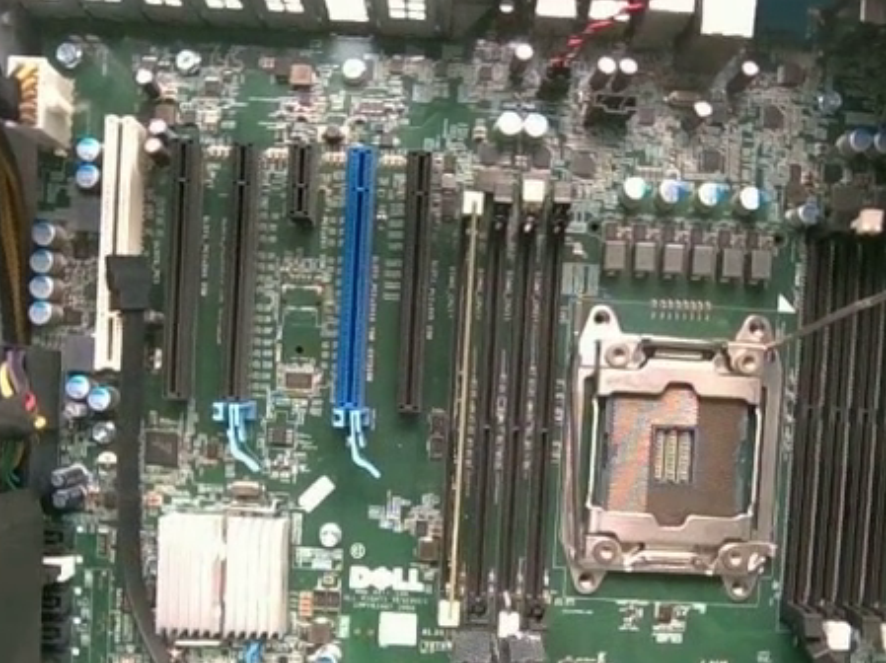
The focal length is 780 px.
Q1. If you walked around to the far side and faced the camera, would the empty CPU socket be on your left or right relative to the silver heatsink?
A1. left

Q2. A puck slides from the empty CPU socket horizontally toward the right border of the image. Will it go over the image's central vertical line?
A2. no

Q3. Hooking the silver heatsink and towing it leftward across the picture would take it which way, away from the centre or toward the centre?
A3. away from the centre

